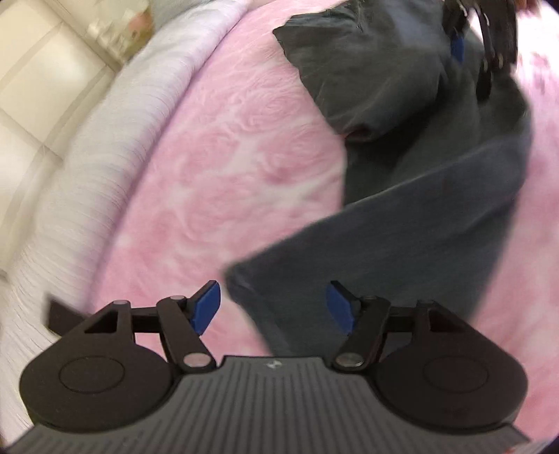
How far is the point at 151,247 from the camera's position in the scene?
0.382 meters

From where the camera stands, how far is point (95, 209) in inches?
17.62

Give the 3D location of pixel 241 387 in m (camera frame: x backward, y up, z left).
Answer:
(-0.049, -0.036, 0.008)

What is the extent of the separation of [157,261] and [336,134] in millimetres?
310

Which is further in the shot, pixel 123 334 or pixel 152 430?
pixel 123 334

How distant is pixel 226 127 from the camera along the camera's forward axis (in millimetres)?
415

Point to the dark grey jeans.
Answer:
(419, 195)

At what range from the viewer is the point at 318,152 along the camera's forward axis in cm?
29.9

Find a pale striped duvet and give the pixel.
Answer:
(97, 163)

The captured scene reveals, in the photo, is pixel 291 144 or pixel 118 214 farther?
pixel 118 214

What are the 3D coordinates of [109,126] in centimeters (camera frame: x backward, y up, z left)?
(-51.9, 25.2, 42.7)

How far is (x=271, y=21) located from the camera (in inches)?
22.28

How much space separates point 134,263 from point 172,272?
112 millimetres

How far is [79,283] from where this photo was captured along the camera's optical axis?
15.29 inches

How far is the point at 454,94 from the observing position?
0.223 meters

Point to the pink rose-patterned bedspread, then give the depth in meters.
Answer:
(209, 182), 0.375 meters

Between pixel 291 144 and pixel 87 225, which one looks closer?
pixel 291 144

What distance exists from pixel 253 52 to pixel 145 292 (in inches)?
21.66

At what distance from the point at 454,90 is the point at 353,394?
332 mm

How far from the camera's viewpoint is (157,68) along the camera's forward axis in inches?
23.23
